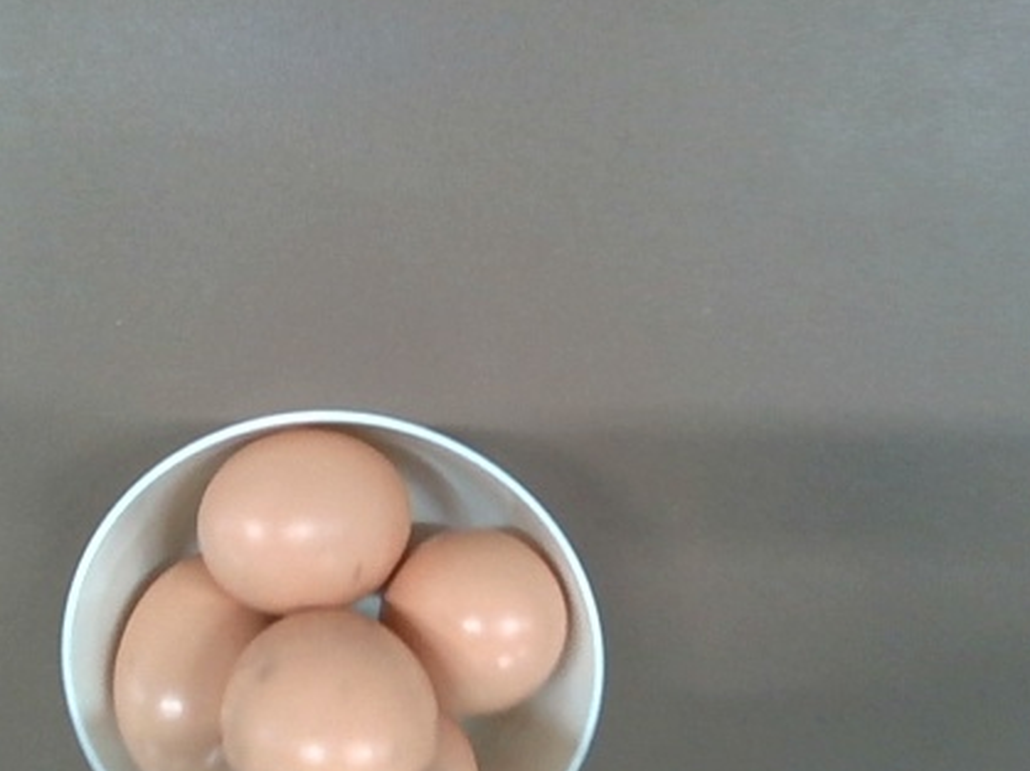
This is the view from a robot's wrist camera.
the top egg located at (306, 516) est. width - 45 mm
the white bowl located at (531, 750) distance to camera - 227 mm
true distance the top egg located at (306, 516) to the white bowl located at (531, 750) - 81 mm
